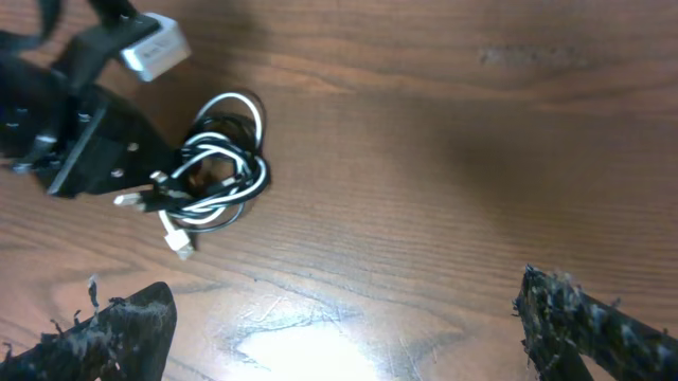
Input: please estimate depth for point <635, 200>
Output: The camera is 0.247 metres from point <635, 200>.
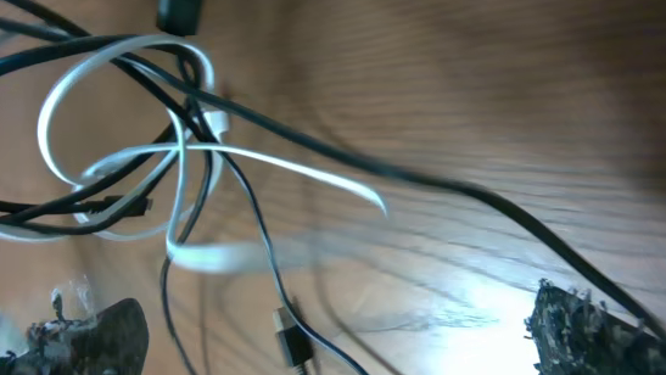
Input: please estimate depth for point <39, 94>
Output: The camera is 0.468 metres from point <39, 94>.
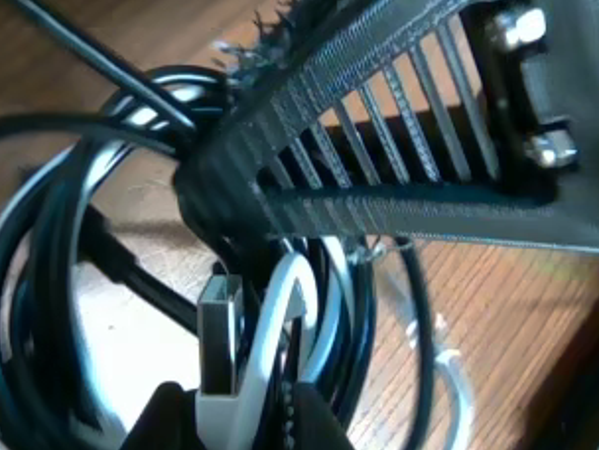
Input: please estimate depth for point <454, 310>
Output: The camera is 0.263 metres from point <454, 310>.
